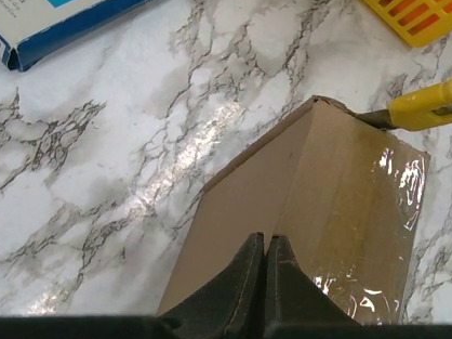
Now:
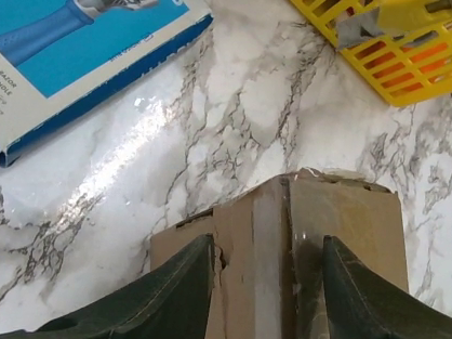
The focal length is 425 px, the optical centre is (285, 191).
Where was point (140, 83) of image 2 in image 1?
[148, 10]
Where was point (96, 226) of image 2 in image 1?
[99, 130]
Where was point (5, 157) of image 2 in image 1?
[18, 56]
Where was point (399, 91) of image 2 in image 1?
[417, 27]
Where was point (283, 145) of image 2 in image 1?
[290, 76]
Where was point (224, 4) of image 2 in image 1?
out of view
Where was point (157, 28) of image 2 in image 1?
out of view
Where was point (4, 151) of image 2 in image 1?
[15, 47]
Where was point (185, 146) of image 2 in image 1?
[189, 68]
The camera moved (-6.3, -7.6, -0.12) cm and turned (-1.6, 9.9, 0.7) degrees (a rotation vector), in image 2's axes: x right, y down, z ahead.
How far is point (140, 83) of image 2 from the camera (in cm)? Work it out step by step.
Same point in image 1: (148, 10)
Lens distortion: small
With the camera's turn undone = (148, 10) rotated by (1.6, -9.9, -0.7) degrees = (56, -16)
Disparity in y = -16 - 83 = -99 px
Pixels from centre = -16 - 191 = -207 px
Depth = (focal length * move down - pixels from centre * move ahead) / disparity = (425 * (-7.6) - (-207) * (-0.12)) / (-99) = (-3230 - 24.84) / (-99) = -3254.84 / (-99) = 32.9 cm
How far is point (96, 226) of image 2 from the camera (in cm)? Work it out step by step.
Same point in image 1: (99, 130)
Lens distortion: small
With the camera's turn undone = (99, 130) rotated by (1.6, -9.9, -0.7) degrees = (1, 114)
Disparity in y = 114 - 226 = -112 px
Pixels from centre = 114 - 191 = -77 px
Depth = (focal length * move down - pixels from centre * move ahead) / disparity = (425 * (-7.6) - (-77) * (-0.12)) / (-112) = (-3230 - 9.24) / (-112) = -3239.24 / (-112) = 28.9 cm
